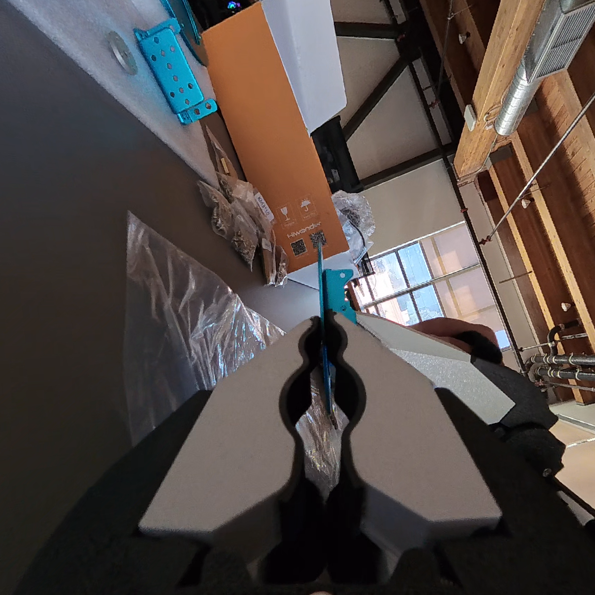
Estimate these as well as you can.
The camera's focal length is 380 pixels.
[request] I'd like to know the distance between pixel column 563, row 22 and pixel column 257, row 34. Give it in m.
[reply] 3.548m
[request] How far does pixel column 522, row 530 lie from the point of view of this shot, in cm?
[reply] 5.6cm
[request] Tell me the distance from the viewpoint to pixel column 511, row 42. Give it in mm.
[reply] 3825mm
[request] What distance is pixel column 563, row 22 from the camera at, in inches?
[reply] 114.9in
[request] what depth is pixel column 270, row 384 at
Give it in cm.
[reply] 9.5cm
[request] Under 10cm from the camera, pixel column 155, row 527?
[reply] yes
